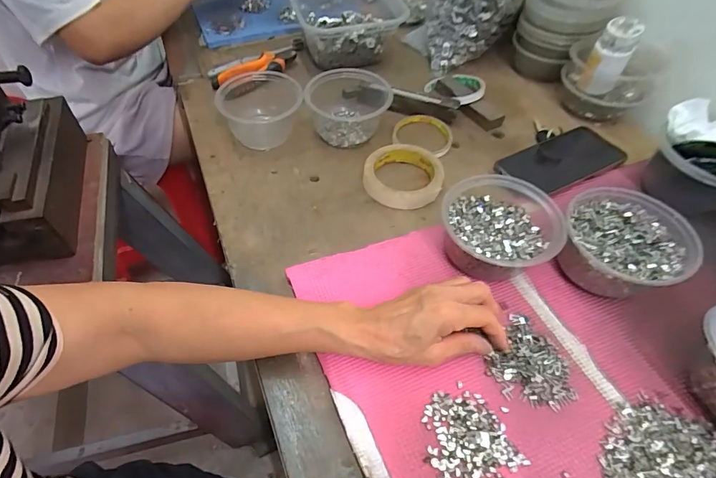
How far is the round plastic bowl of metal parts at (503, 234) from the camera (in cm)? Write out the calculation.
Edge pixels: (443, 227), (566, 227)
Actual size ≈ 13.2 cm
Size in the image = 566 - 443 = 123 px
Focal length ≈ 400 px
Distance from the camera = focal length × actual size / size in the image = 400 × 13.2 / 123 = 42.9 cm
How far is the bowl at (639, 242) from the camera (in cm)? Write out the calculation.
Edge pixels: (557, 255), (704, 255)
Actual size ≈ 14.9 cm
Size in the image = 704 - 557 = 147 px
Distance from the camera = focal length × actual size / size in the image = 400 × 14.9 / 147 = 40.5 cm
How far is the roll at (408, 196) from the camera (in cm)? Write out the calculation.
Edge pixels: (362, 176), (444, 176)
Actual size ≈ 10.5 cm
Size in the image = 444 - 362 = 82 px
Distance from the camera = focal length × actual size / size in the image = 400 × 10.5 / 82 = 51.2 cm
